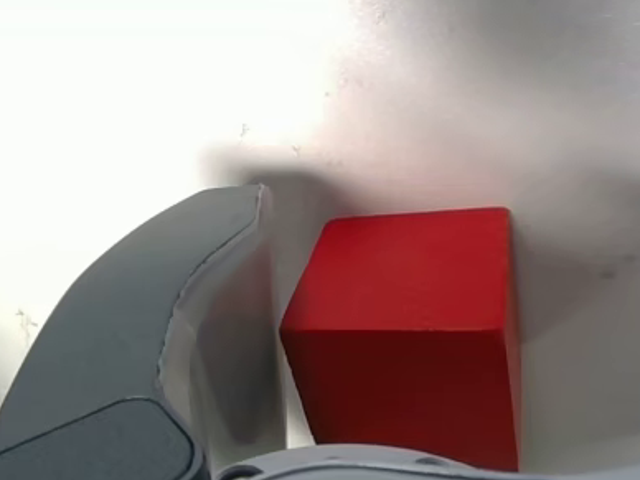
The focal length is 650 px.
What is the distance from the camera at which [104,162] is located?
15.8 cm

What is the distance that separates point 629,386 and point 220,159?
11.0cm

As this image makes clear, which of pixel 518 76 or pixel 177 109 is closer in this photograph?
pixel 518 76

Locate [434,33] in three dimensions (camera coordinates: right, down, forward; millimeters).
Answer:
(21, -38, 123)

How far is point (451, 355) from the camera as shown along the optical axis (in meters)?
0.112

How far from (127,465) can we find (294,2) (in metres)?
0.093

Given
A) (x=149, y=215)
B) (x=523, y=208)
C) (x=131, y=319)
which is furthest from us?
(x=149, y=215)

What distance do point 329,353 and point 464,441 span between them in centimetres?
3.1

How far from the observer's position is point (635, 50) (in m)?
0.117

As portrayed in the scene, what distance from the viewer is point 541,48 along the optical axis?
12.0 cm

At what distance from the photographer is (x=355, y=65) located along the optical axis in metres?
0.129

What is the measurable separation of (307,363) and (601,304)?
0.070m

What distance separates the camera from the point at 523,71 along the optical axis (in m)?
0.123

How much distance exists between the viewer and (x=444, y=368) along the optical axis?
0.114 m

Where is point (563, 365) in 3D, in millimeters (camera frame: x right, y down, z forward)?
(58, 30, 158)

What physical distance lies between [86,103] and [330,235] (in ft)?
0.216

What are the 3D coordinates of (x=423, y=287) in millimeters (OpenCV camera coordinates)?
(19, 9, 120)

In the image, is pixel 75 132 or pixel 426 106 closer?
pixel 426 106

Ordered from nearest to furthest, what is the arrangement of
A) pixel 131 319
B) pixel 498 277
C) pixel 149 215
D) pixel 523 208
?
pixel 131 319, pixel 498 277, pixel 523 208, pixel 149 215

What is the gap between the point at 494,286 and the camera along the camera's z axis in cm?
11.6

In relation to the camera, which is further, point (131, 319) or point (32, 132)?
point (32, 132)

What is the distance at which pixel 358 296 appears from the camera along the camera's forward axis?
0.121m

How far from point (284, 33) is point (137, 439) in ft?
0.290
